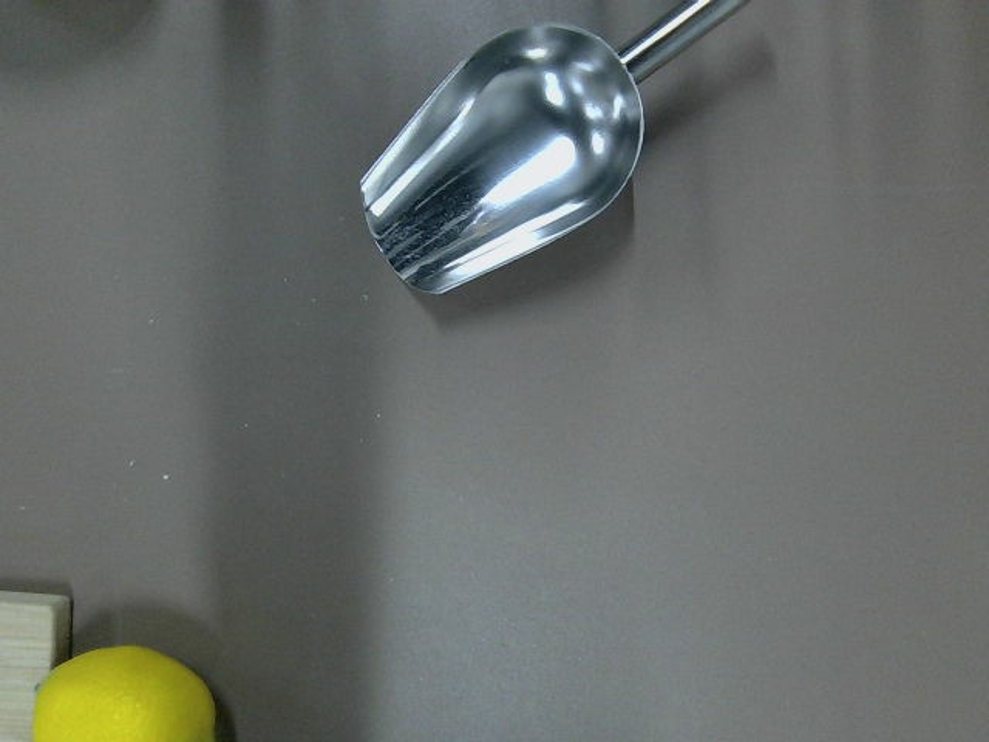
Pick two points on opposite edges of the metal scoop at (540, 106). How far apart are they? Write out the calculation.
Actual span ≈ 9.4 cm
Endpoints: (481, 47), (622, 188)
Span in the image = √((622 - 481)² + (188 - 47)²) = 199 px
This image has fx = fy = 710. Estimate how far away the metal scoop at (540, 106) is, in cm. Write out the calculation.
Depth = focal length × actual span / span in the image = 710 × 9.4 / 199 = 33.5 cm
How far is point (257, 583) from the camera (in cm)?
38.0
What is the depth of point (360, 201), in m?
0.377
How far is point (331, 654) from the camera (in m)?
0.379
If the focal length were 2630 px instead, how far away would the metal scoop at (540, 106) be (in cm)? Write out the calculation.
Depth = focal length × actual span / span in the image = 2630 × 9.4 / 199 = 124.2 cm
